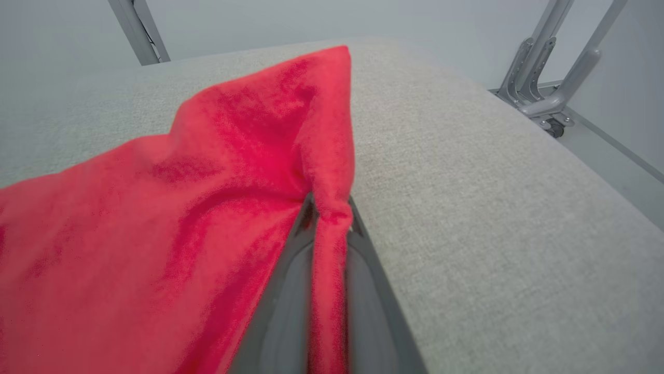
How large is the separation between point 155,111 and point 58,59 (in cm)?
54.7

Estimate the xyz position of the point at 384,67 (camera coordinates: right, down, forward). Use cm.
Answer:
(5.6, -12.3, 26.6)

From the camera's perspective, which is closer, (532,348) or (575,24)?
(532,348)

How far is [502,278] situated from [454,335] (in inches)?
1.54

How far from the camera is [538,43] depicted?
708 mm

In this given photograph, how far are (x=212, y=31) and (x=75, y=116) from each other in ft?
1.463

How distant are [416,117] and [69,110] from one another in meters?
0.291

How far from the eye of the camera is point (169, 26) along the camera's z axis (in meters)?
0.516

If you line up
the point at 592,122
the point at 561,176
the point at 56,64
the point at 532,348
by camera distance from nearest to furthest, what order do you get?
1. the point at 532,348
2. the point at 561,176
3. the point at 56,64
4. the point at 592,122

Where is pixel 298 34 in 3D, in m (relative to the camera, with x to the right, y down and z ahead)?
(-0.076, -0.351, 0.590)

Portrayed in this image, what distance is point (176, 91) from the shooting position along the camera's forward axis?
0.738ft

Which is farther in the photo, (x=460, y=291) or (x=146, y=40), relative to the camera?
(x=146, y=40)

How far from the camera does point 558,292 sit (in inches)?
4.49

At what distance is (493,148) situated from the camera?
18.4 centimetres

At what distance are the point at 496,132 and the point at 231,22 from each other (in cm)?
57.5

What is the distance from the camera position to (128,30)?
502mm

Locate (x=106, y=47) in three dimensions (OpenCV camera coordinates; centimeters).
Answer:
(-46.8, -28.4, 50.6)

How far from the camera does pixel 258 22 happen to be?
553 millimetres

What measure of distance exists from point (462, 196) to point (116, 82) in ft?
1.049

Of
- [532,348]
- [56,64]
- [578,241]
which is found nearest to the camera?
[532,348]

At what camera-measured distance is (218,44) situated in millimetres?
565

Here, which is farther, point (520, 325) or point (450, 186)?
point (450, 186)

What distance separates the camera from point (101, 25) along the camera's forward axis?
18.83 inches
